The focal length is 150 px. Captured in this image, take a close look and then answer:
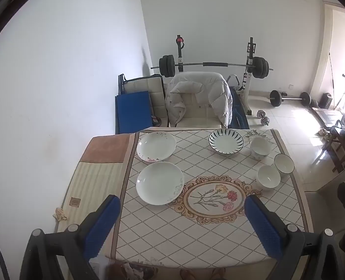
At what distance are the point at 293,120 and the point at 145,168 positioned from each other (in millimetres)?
2380

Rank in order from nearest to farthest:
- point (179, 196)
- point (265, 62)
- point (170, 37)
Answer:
point (179, 196), point (265, 62), point (170, 37)

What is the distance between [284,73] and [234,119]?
4.971 feet

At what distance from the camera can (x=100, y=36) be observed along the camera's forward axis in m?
0.88

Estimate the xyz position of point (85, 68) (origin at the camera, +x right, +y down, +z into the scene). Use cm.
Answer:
(-58.3, -48.5, 80.6)

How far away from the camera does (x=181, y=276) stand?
0.77 meters

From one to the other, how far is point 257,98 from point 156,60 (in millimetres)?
1845

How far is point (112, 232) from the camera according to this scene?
1.632 feet

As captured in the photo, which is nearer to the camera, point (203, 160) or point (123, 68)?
point (203, 160)

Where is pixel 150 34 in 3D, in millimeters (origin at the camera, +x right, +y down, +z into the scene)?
(-353, -1615, 1891)

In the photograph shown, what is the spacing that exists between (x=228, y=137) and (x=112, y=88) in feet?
3.34

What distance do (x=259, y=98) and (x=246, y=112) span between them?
644mm

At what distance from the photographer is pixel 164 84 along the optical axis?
134.3cm

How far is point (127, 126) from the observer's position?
1268mm

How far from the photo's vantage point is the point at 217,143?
0.76 metres

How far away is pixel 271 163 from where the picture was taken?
62.0cm

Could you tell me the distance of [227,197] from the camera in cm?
55.2

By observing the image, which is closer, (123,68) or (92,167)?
(92,167)

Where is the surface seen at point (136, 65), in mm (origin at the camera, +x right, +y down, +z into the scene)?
(-449, -915, 1653)

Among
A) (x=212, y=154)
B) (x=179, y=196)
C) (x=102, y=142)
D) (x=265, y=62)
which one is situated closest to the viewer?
(x=179, y=196)

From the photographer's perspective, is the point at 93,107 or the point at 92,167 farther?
the point at 93,107

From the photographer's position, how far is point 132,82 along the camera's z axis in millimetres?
1296

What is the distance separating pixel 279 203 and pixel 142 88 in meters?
1.33
